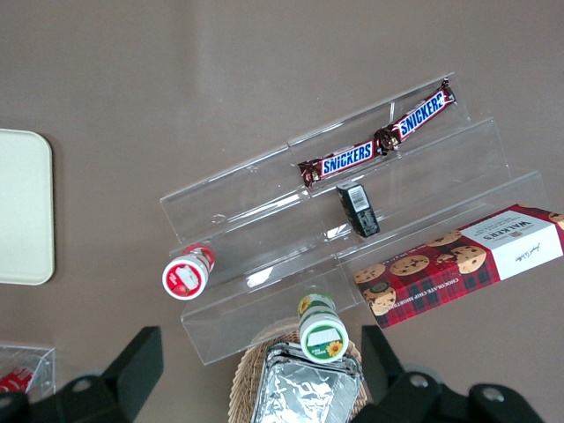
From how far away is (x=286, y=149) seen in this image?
56.9 cm

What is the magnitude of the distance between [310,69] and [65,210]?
0.46 metres

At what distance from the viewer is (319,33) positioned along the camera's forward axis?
54.8cm

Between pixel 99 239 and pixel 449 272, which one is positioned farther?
pixel 99 239

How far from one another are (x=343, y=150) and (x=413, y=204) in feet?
0.53

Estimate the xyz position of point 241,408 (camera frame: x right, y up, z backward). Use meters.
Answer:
(-0.074, -0.325, -0.572)

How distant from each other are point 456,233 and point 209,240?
373mm

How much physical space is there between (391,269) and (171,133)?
15.53 inches

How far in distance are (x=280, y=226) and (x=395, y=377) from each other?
0.49m

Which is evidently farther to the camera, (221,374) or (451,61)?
(221,374)

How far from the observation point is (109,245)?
589 mm

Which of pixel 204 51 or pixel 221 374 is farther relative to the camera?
pixel 221 374

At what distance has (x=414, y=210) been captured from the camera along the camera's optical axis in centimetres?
58.9

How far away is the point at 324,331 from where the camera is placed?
0.34 meters

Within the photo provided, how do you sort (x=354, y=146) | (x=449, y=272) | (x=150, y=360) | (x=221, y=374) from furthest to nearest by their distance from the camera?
1. (x=221, y=374)
2. (x=354, y=146)
3. (x=449, y=272)
4. (x=150, y=360)

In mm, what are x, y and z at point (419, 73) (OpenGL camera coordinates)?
(212, 217, -563)

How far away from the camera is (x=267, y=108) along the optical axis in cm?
56.3

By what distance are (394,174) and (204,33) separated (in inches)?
14.82

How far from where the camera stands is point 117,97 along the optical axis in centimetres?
55.5

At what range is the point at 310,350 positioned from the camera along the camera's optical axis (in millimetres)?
349

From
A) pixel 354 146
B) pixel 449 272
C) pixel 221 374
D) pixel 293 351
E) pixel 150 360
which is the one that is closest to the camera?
pixel 150 360

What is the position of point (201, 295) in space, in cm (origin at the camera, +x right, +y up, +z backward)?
(-13.6, -13.8, -55.4)

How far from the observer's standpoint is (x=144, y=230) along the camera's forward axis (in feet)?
1.92
